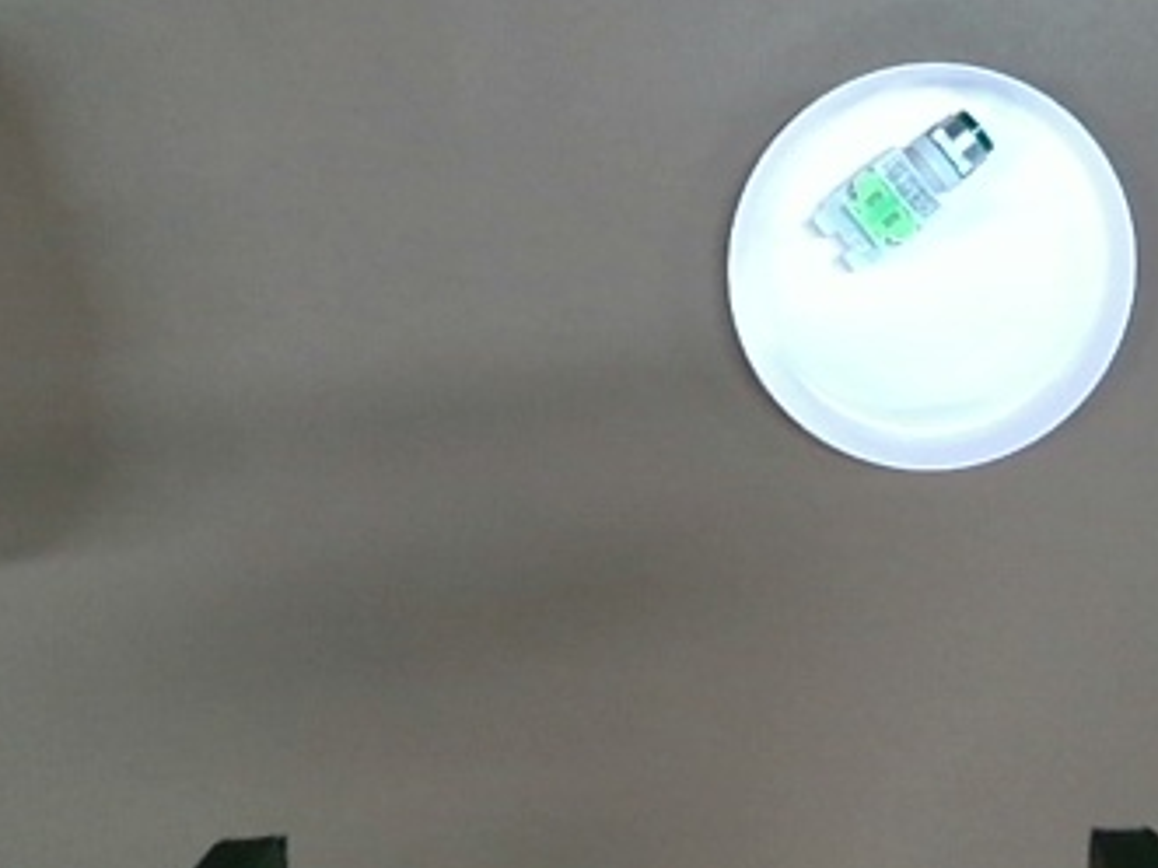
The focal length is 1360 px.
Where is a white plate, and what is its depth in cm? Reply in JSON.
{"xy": [939, 358], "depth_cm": 63.1}
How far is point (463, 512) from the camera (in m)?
0.645
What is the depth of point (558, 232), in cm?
62.4
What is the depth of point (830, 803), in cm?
66.9
